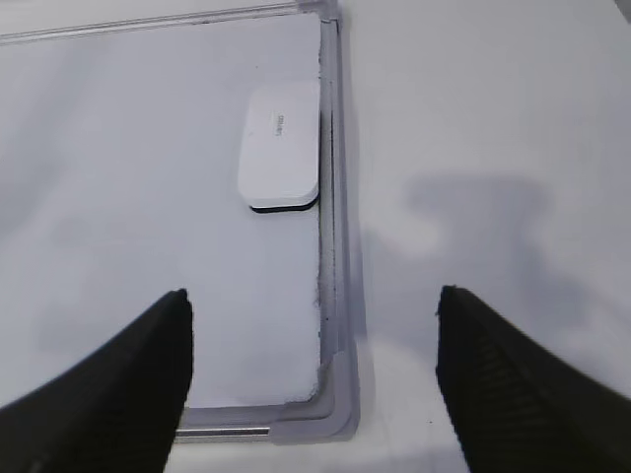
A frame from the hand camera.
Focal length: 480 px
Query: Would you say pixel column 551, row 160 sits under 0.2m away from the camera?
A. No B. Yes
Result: A.
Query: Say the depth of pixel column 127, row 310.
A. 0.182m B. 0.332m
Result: B.
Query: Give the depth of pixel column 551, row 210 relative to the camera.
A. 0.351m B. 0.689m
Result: A.
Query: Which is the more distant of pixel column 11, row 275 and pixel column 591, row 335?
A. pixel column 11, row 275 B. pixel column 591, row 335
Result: A.
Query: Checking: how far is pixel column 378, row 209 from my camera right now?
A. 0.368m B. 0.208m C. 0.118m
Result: A.
